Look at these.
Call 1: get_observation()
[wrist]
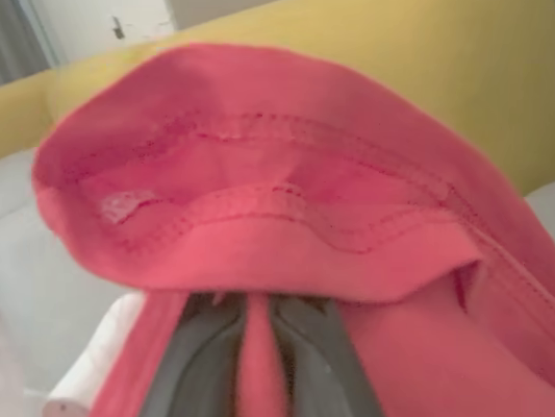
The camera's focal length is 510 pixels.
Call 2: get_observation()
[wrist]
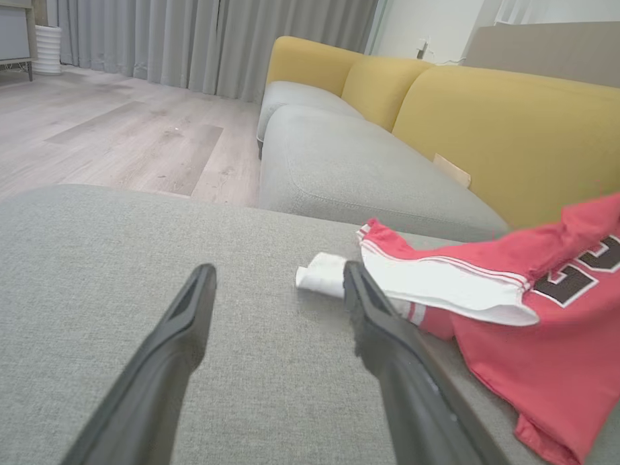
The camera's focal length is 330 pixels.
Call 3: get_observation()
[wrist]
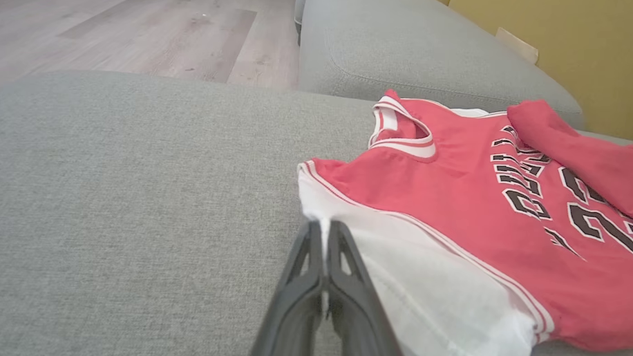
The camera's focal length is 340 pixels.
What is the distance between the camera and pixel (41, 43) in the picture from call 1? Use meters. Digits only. 3.33
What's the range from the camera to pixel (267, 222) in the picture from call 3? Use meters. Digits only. 0.21
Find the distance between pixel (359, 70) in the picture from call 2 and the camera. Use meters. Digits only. 2.39
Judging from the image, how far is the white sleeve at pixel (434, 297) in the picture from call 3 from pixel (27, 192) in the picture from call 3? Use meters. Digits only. 0.24
